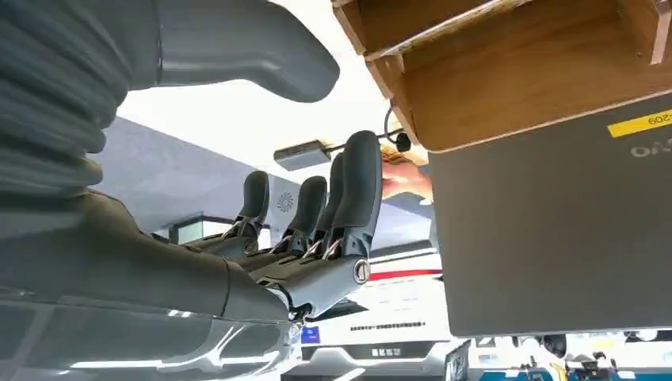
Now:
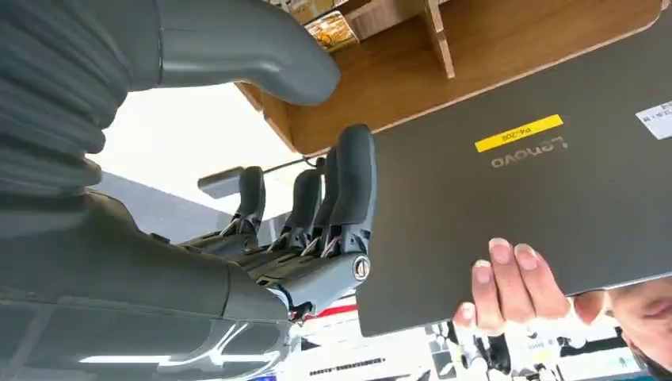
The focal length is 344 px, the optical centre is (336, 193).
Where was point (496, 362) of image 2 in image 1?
[549, 344]
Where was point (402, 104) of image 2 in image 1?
[573, 93]
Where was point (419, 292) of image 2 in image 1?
[533, 296]
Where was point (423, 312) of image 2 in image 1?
[538, 319]
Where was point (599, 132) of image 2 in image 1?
out of view
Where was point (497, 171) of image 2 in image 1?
[636, 162]
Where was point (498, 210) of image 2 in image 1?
[641, 213]
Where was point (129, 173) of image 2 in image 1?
[213, 140]
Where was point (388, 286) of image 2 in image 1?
[495, 284]
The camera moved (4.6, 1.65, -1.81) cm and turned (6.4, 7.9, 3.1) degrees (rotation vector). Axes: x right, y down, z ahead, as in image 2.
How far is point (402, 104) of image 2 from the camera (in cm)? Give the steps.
In image 1: (573, 93)
Lens distortion: small
With the camera's turn undone = (573, 93) rotated by (-6.4, -7.9, -3.1) degrees = (500, 129)
Shift in x = 500 - 402 = 98 px
Pixels from centre = 500 - 336 = 164 px
Depth = (focal length * move right - pixels from centre * move ahead) / shift = (344 * 4.6 - 164 * (-1.81)) / 98 = (1582.4 - (-296.84)) / 98 = 1879.24 / 98 = 19.2 cm
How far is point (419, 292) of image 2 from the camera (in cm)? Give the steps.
In image 1: (533, 296)
Lens distortion: small
With the camera's turn undone = (533, 296) rotated by (-6.4, -7.9, -3.1) degrees = (486, 321)
Shift in x = 486 - 419 = 67 px
Pixels from centre = 486 - 336 = 150 px
Depth = (focal length * move right - pixels from centre * move ahead) / shift = (344 * 4.6 - 150 * (-1.81)) / 67 = (1582.4 - (-271.5)) / 67 = 1853.9 / 67 = 27.7 cm
